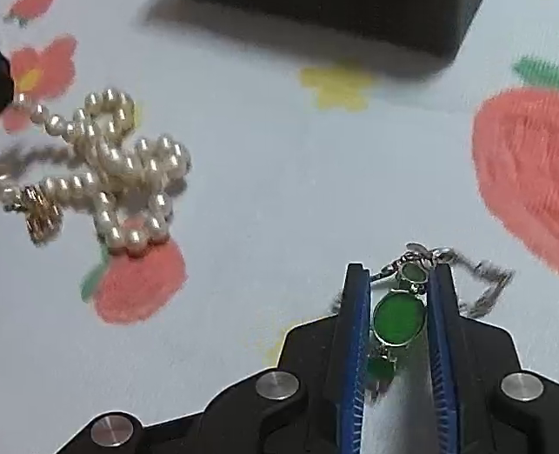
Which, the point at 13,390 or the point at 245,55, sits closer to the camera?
the point at 13,390

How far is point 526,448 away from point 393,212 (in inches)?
3.63

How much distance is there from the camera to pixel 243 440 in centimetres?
7.4

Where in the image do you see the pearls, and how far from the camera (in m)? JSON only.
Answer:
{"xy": [123, 165], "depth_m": 0.163}

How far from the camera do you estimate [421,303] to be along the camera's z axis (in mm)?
127

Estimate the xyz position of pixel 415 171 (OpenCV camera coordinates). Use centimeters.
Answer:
(4.1, -1.6, 15.7)

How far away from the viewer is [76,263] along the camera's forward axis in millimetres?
169

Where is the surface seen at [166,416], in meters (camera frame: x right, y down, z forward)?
(-0.033, 0.052, 0.140)

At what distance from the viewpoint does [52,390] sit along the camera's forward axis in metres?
0.15

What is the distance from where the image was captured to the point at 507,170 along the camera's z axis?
15.0 centimetres

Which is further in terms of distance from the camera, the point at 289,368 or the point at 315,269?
the point at 315,269

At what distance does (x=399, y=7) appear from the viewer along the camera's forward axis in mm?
165

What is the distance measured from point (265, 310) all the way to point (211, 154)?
5.8cm

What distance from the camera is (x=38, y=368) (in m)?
0.15

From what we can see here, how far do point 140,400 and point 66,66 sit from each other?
15.0 cm

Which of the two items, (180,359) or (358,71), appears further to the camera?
(358,71)

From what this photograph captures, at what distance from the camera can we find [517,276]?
135mm

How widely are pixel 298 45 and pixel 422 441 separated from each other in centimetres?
14.3
